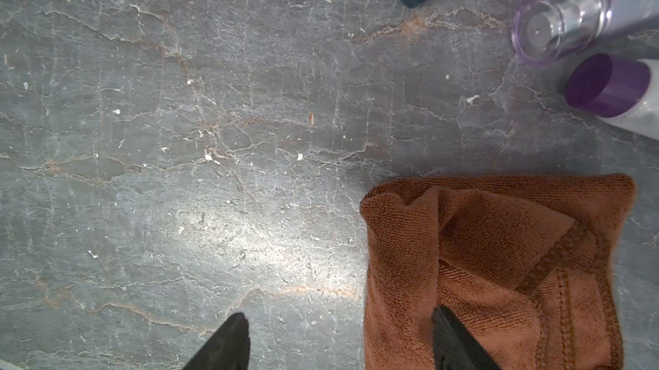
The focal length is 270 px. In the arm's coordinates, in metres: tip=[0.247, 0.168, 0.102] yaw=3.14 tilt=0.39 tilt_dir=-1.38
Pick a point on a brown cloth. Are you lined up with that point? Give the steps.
Brown cloth: pixel (502, 240)
Going straight down, the gripper lands at: (350, 251)
Gap right in the image ~ 0.077 m
Gap up in the image ~ 0.022 m
Image right, in the arm's axes = (cos(yaw), sin(yaw)) = (cos(3.14), sin(3.14)) = (-1.000, 0.002)
Image up, in the arm's axes = (-sin(yaw), cos(yaw)) = (-0.002, -1.000)
Move = gap right * image right + gap up * image up = 0.077 * (-1.000, 0.002) + 0.022 * (-0.002, -1.000) = (-0.077, -0.022) m
Goal = tip + move = (0.247, 0.168) + (-0.077, -0.022) = (0.170, 0.146) m
Distance to move = sqrt((-0.077)**2 + (-0.022)**2) = 0.080 m
Lined up (within 0.02 m)? 0.080 >= 0.02, so no
